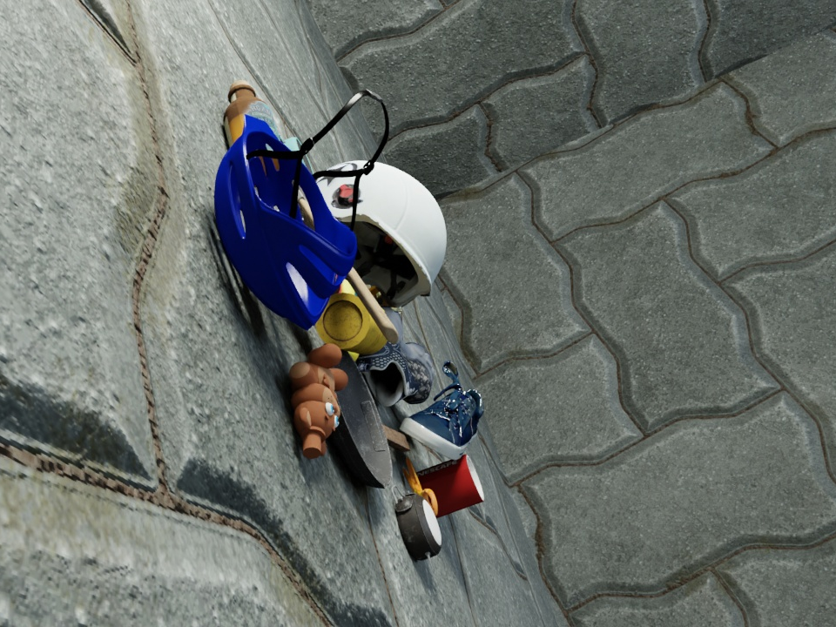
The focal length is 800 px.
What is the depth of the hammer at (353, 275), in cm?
97.3
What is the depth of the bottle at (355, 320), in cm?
104.4
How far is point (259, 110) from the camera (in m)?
1.038
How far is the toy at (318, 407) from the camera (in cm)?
87.0
